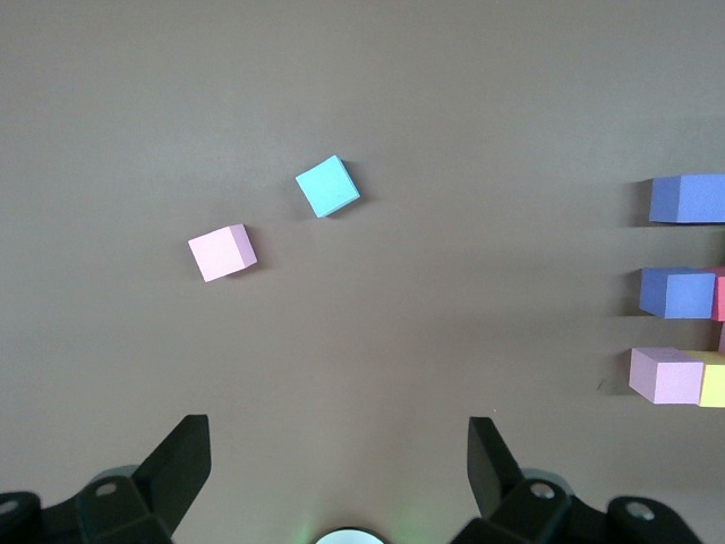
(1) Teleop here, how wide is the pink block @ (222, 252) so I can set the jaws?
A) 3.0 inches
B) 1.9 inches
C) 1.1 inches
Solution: A)
